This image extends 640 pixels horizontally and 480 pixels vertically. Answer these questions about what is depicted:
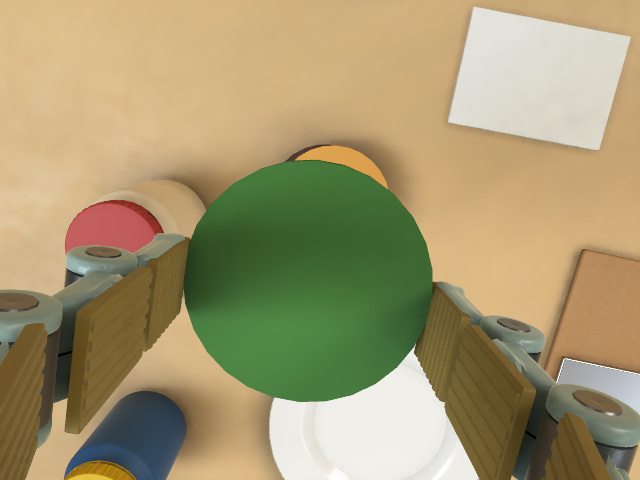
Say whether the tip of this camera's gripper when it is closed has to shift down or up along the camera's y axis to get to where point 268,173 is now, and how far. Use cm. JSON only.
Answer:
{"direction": "up", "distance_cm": 5.3}

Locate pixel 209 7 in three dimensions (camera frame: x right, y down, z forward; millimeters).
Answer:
(-97, -204, 465)

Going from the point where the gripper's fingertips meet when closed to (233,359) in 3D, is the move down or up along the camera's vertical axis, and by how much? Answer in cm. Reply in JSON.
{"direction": "down", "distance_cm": 2.2}

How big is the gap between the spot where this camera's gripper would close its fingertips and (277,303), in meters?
0.019

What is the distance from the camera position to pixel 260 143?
487 millimetres

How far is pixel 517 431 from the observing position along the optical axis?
131 mm

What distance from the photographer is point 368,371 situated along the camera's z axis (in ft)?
0.715

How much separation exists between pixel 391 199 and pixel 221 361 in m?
0.096

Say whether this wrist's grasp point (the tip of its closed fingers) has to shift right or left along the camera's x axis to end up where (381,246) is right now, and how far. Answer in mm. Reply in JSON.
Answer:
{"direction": "right", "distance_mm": 30}

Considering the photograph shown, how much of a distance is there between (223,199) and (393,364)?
96 millimetres

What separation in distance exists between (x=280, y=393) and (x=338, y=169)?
0.096 meters

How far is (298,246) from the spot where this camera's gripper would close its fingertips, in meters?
0.027

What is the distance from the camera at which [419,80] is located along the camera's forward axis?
47.3cm

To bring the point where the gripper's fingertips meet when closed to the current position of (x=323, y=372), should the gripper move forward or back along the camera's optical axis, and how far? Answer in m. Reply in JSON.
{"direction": "forward", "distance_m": 0.020}

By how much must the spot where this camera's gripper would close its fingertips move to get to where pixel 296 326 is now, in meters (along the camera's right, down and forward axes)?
(-0.004, 0.008, 0.017)

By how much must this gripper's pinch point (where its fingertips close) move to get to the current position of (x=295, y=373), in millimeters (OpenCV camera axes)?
(-4, 28, 21)

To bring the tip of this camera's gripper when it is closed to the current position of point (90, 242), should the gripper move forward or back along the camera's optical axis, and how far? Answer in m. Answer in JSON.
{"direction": "forward", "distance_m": 0.177}

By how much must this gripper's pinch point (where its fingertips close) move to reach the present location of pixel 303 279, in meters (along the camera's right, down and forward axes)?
(-0.001, -0.012, 0.013)

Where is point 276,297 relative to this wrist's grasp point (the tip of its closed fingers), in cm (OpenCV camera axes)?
(-1.2, -0.4, 1.5)

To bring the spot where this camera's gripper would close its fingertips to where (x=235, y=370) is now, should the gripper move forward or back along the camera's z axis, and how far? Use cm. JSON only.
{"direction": "forward", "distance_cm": 2.1}
